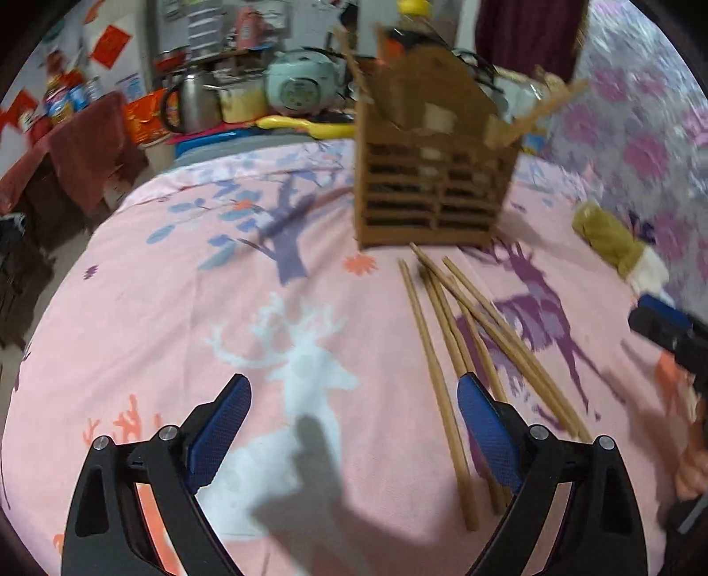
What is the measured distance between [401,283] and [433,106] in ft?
0.557

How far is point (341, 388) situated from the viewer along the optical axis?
0.159m

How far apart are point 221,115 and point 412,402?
960 millimetres

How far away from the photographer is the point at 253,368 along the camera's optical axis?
0.162 metres

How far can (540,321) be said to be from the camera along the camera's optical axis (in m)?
0.200

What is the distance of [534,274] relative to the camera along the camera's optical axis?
239 millimetres

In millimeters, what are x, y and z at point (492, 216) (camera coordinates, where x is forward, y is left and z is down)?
(237, -135, -85)

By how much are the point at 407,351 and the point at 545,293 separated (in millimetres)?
163

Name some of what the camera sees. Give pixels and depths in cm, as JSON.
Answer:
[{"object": "slatted wooden holder", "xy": [429, 186], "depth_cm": 21.2}]

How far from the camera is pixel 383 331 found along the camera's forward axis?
0.189 metres

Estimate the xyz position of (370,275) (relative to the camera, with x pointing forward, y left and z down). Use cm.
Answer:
(22.5, -1.2, -2.2)

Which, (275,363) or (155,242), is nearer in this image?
(275,363)

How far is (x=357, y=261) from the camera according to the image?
23.6 cm

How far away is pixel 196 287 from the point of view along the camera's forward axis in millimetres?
203

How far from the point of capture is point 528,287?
22.7 cm

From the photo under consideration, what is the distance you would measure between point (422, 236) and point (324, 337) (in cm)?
13.6

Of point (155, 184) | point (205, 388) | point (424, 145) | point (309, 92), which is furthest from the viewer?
point (309, 92)

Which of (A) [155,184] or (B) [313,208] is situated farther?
(A) [155,184]
